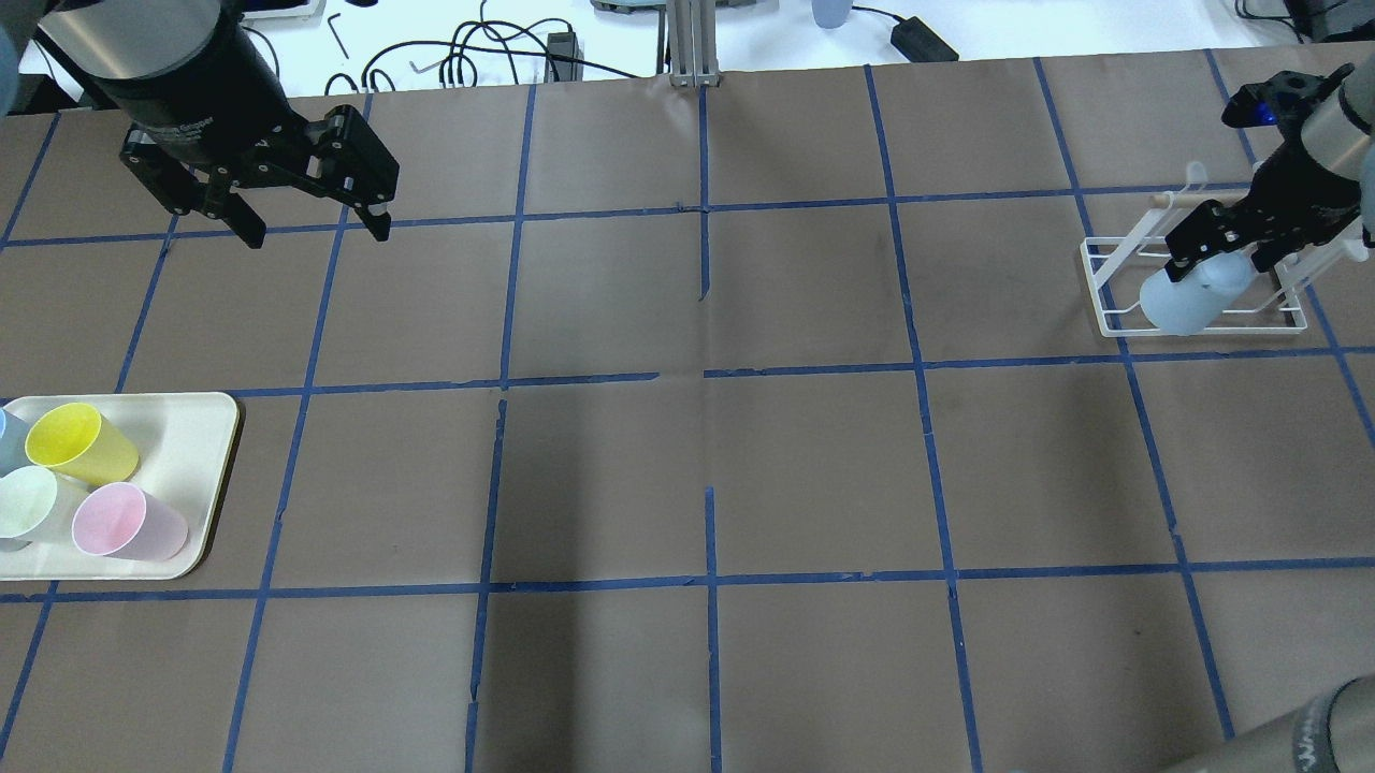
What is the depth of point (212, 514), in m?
0.838
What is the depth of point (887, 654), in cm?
74.7
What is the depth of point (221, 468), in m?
0.864
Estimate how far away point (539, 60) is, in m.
1.203
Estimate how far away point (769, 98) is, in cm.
105.1
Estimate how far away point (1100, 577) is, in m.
0.767
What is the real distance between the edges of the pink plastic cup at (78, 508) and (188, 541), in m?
0.106
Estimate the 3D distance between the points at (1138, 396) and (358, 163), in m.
0.816
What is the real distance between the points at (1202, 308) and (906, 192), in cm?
37.0
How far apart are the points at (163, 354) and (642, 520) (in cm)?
64.7
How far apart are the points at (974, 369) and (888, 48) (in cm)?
59.7
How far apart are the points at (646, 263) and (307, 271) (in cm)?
44.5
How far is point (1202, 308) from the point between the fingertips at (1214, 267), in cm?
4.3
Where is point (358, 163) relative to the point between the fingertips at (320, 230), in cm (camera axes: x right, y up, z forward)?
6.2, 2.4, -7.9
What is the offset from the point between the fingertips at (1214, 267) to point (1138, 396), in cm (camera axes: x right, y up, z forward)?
-2.0, -13.0, 9.4
